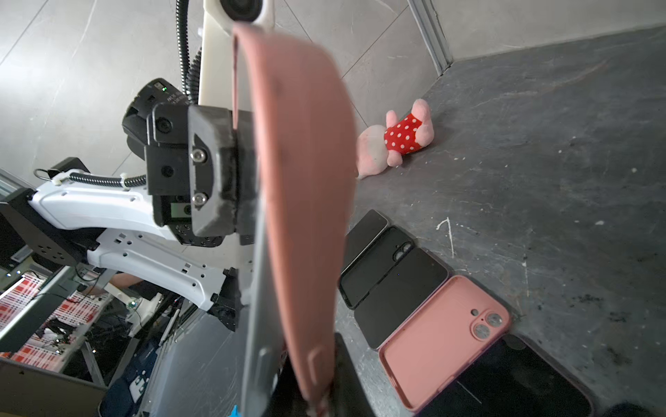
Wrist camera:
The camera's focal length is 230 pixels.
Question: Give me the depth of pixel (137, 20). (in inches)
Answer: ~19.6 inches

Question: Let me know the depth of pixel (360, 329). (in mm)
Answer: ~359 millimeters

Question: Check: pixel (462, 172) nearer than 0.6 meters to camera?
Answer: yep

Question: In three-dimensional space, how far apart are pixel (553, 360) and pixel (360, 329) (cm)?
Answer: ~21.6 centimeters

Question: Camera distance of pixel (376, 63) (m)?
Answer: ~0.665 meters

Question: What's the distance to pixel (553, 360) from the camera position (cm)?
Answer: ~21.1 centimeters

